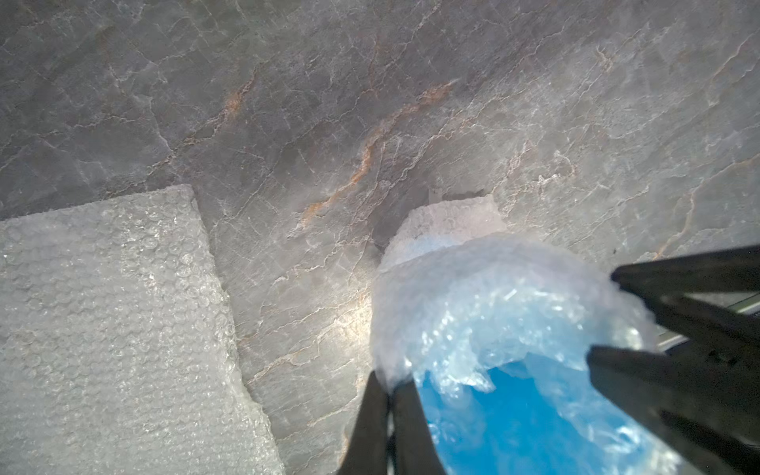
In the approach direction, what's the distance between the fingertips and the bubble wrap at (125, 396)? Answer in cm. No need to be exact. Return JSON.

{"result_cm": 9}

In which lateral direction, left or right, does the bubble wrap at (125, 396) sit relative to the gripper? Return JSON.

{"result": "left"}

